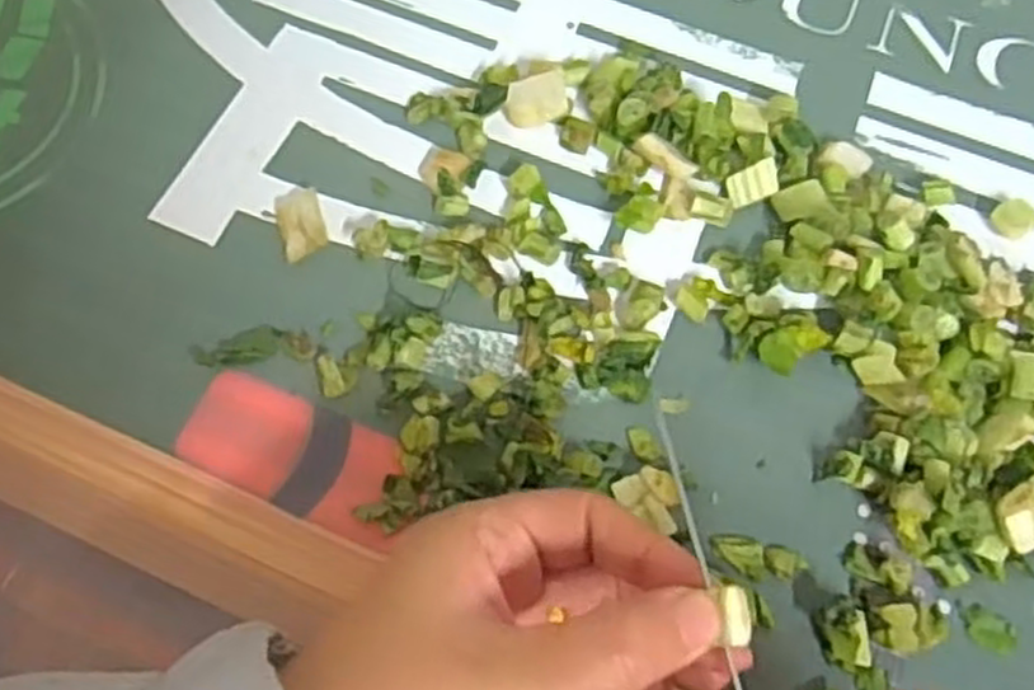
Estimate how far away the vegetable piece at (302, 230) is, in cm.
36.9
